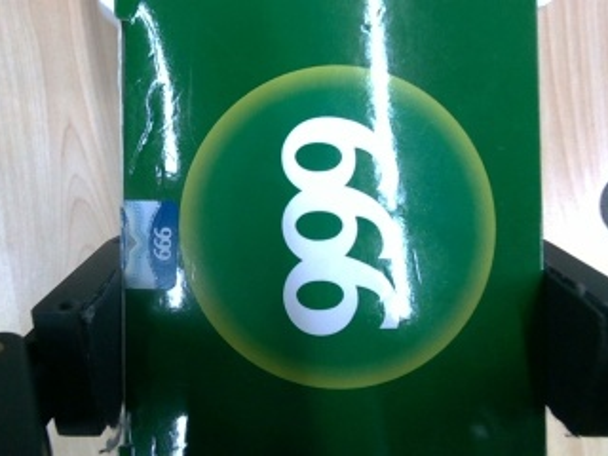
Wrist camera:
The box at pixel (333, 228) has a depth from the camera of 8 centimetres.
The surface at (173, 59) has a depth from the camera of 8 centimetres.
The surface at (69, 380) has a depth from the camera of 7 centimetres.
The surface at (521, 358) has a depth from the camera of 8 centimetres.
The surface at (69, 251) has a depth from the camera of 25 centimetres.
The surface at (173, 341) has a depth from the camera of 8 centimetres.
